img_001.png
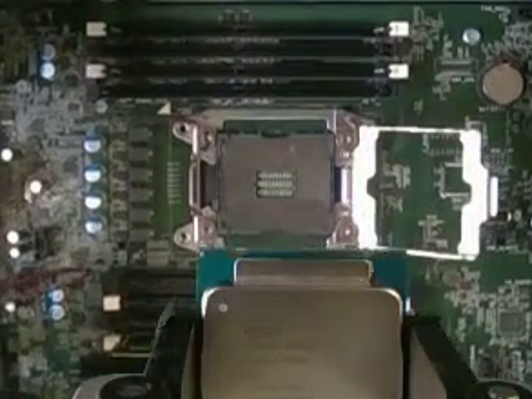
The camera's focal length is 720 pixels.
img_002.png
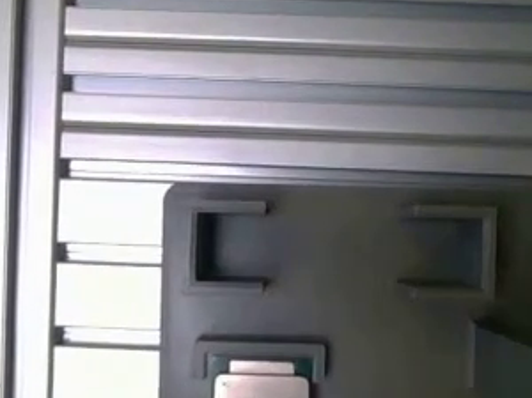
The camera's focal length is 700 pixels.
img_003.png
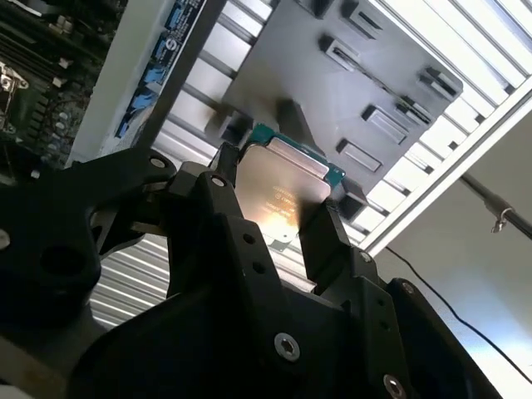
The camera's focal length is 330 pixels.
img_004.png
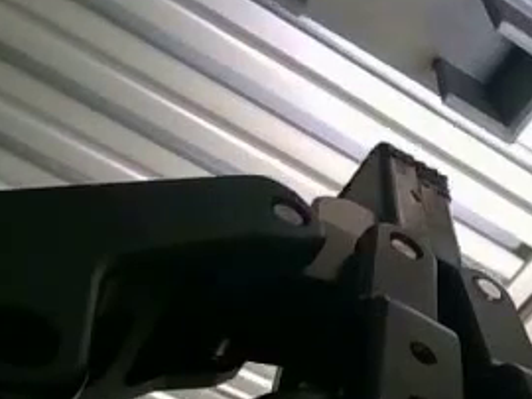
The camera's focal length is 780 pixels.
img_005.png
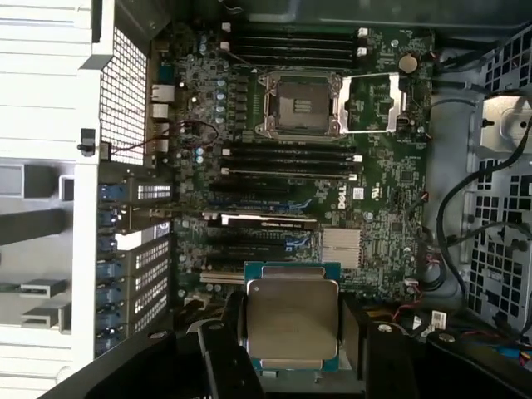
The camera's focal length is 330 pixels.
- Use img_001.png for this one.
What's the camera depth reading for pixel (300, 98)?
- 36 centimetres
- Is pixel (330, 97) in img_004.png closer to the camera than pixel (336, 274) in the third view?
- no
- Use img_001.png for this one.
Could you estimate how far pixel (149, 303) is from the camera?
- 37 centimetres
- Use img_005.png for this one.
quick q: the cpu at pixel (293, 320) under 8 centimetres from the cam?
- no
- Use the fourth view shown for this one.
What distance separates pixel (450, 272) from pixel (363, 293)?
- 3 centimetres
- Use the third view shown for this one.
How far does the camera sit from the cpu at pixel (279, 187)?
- 14 centimetres
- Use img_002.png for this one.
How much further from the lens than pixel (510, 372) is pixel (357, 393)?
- 5 centimetres
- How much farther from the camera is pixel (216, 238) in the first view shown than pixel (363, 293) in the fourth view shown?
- 27 centimetres
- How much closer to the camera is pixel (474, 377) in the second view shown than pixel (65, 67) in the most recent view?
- 8 centimetres
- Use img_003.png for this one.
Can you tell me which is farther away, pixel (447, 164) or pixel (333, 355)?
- pixel (447, 164)
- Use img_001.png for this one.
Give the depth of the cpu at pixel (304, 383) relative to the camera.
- 16 centimetres
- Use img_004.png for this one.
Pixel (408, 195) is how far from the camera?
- 14 centimetres
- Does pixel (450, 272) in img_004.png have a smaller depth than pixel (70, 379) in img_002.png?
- yes
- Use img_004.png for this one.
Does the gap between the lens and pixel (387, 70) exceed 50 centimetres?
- no
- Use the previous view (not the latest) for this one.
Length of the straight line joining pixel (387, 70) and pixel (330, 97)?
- 3 centimetres
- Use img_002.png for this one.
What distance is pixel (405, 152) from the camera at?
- 33 centimetres
